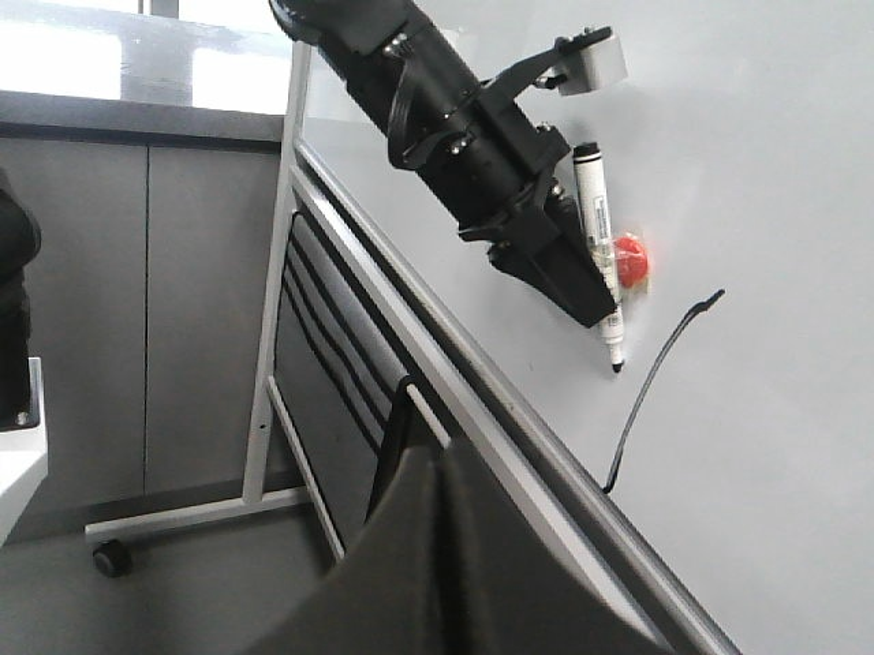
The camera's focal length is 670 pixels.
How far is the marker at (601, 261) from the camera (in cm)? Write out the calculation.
True size ≈ 13.5 cm
Opposite edges: (585, 143), (617, 372)
Size in pixels = √((617 − 585)² + (372 − 143)²) = 231 px
Depth = focal length × true size ÷ size in pixels = 670 × 13.5 ÷ 231 = 39.2 cm
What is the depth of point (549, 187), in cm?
33.8
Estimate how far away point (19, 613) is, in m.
1.146
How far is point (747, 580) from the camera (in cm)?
33.4
